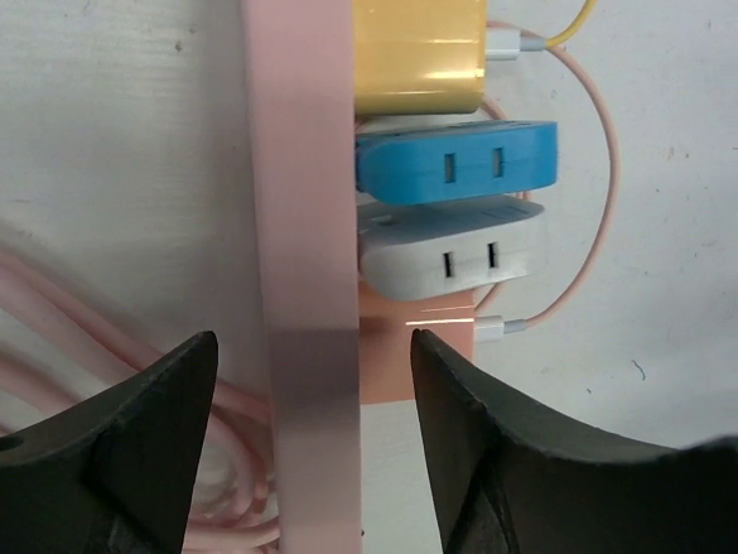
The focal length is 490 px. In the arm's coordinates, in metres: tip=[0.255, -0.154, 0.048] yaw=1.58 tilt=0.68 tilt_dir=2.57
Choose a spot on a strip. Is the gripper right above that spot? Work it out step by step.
Strip: pixel (303, 201)
Where the gripper would land: (315, 336)
Error right in the picture ≈ -0.006 m
Error up in the picture ≈ 0.043 m
Picture right, in the arm's axes = (cos(yaw), sin(yaw)) = (cos(1.58), sin(1.58)) = (-0.009, 1.000)
Picture up, in the arm's axes = (-sin(yaw), cos(yaw)) = (-1.000, -0.009)
Move = error right · picture right + error up · picture up = -0.006 · (-0.009, 1.000) + 0.043 · (-1.000, -0.009) = (-0.043, -0.006) m
Goal = tip + move = (0.255, -0.154) + (-0.043, -0.006) = (0.212, -0.160) m
Distance to move = √((-0.043)² + (-0.006)²) = 0.043 m
Lined up (within 0.02 m)? 0.043 ≥ 0.02, so no
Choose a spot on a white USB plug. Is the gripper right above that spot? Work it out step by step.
White USB plug: pixel (492, 326)
Where the gripper would land: (315, 336)
Error right in the picture ≈ 0.068 m
Error up in the picture ≈ -0.009 m (as if seen from straight overhead; perspective puts the point's pixel above the landing spot)
Picture right, in the arm's axes = (cos(yaw), sin(yaw)) = (cos(1.58), sin(1.58)) = (-0.009, 1.000)
Picture up, in the arm's axes = (-sin(yaw), cos(yaw)) = (-1.000, -0.009)
Move = error right · picture right + error up · picture up = 0.068 · (-0.009, 1.000) + (-0.009) · (-1.000, -0.009) = (0.008, 0.068) m
Goal = tip + move = (0.255, -0.154) + (0.008, 0.068) = (0.263, -0.086) m
Distance to move = √(0.008² + 0.068²) = 0.068 m
Lined up (within 0.02 m)? 0.068 ≥ 0.02, so no
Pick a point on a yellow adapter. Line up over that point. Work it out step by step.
Yellow adapter: pixel (420, 37)
Where the gripper would land: (315, 336)
Error right in the picture ≈ 0.032 m
Error up in the picture ≈ 0.085 m
Picture right, in the arm's axes = (cos(yaw), sin(yaw)) = (cos(1.58), sin(1.58)) = (-0.009, 1.000)
Picture up, in the arm's axes = (-sin(yaw), cos(yaw)) = (-1.000, -0.009)
Move = error right · picture right + error up · picture up = 0.032 · (-0.009, 1.000) + 0.085 · (-1.000, -0.009) = (-0.085, 0.031) m
Goal = tip + move = (0.255, -0.154) + (-0.085, 0.031) = (0.170, -0.123) m
Distance to move = √((-0.085)² + 0.031²) = 0.090 m
Lined up before the move (within 0.02 m)? 0.090 ≥ 0.02, so no
